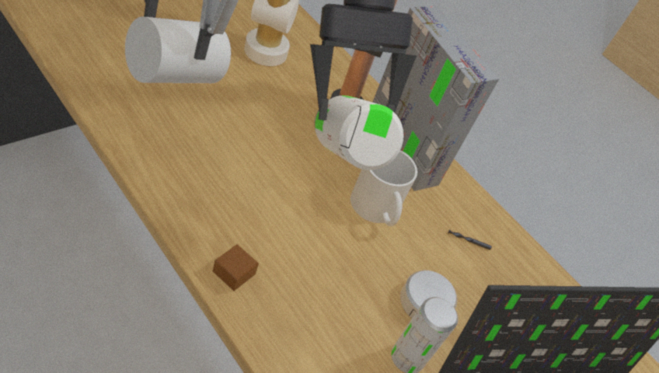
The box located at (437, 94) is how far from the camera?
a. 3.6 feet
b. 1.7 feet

a.

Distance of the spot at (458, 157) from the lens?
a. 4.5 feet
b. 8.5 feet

b.

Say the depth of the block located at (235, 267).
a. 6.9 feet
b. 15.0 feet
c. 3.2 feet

c.

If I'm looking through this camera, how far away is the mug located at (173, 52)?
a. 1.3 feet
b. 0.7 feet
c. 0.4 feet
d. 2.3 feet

d.

